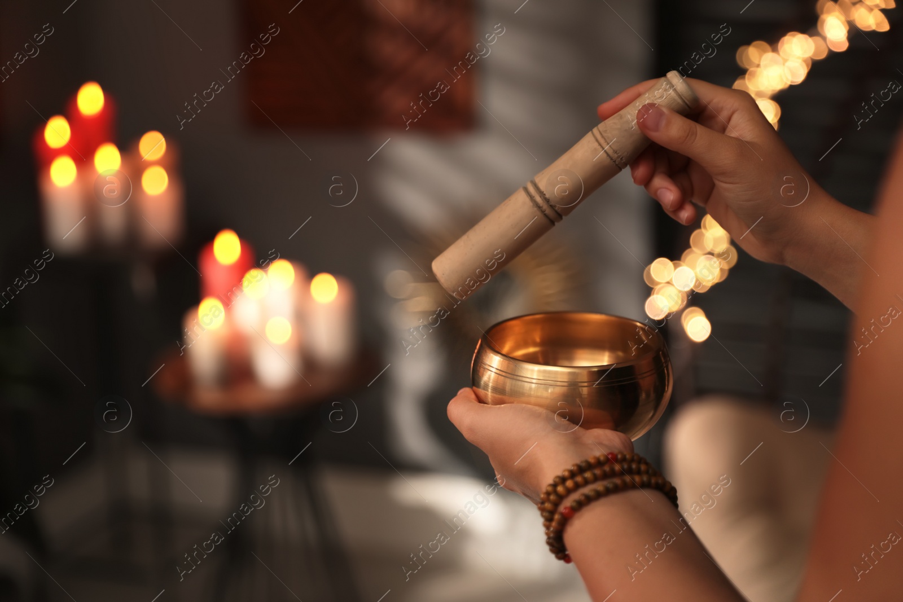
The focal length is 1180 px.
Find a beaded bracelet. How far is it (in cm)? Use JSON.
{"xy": [595, 493], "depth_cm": 64.3}
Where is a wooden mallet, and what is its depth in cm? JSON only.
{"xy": [553, 192], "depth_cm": 72.3}
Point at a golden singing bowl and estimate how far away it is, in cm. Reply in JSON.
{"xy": [577, 369], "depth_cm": 67.6}
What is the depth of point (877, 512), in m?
0.599
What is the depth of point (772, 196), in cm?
75.3
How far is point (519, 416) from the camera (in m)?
0.679
